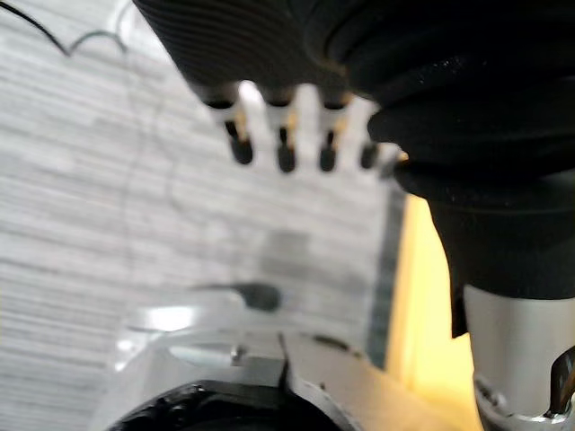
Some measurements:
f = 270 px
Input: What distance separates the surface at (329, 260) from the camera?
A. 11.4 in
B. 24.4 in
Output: B
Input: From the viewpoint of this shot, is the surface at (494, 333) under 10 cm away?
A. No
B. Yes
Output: B
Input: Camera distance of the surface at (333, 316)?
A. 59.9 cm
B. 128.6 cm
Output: A
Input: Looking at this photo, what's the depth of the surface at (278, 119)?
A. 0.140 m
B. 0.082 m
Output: A
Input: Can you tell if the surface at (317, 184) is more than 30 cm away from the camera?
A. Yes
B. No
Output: A
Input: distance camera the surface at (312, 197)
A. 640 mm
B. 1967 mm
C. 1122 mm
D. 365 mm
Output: A
